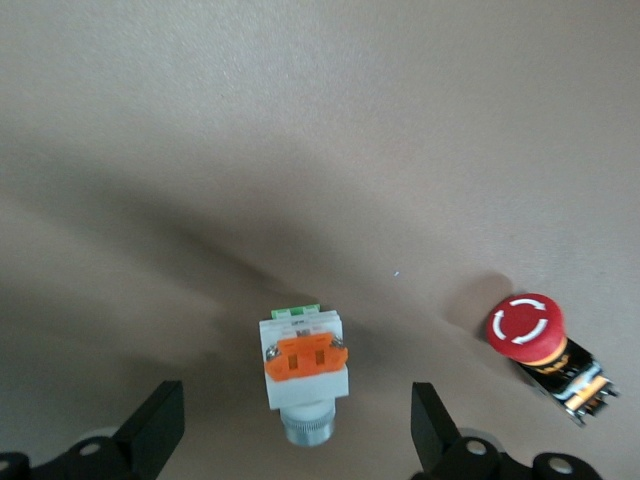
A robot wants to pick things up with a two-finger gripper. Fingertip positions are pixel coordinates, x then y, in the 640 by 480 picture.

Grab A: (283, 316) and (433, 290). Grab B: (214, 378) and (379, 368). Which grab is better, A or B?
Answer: B

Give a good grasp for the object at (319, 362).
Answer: [[244, 376], [356, 358]]

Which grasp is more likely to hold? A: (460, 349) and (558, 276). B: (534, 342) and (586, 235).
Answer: A

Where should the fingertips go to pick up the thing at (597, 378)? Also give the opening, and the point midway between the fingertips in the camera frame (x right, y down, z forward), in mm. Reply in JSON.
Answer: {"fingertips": [[503, 380], [573, 320]], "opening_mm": 52, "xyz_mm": [122, 60, 218]}

